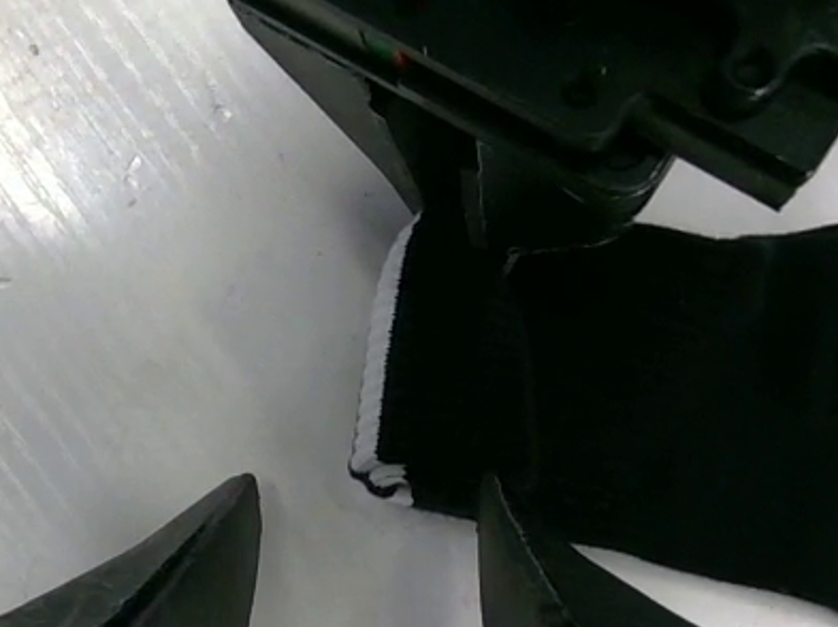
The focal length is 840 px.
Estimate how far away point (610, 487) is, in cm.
18.2
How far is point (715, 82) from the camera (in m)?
0.077
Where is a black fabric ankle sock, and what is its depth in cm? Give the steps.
Pixel: (740, 410)
Opposite edges: (715, 576), (720, 241)
Span in pixels = √((720 - 715)² + (576 - 241)²) = 335 px
True span ≈ 7.6 cm
Distance = focal length · true span / span in pixels = 840 · 7.6 / 335 = 19.1 cm
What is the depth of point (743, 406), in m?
0.193
